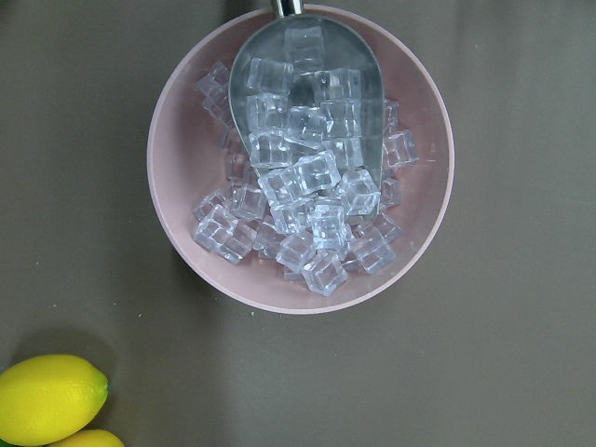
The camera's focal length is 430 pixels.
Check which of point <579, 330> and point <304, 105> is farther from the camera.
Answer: point <579, 330>
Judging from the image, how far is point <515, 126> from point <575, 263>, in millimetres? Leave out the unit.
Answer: 139
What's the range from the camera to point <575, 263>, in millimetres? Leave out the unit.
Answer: 396
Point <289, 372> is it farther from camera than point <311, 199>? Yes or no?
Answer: Yes.
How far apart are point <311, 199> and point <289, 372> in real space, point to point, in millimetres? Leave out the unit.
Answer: 182
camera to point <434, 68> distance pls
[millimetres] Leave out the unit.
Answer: 374
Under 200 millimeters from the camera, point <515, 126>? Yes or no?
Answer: No.
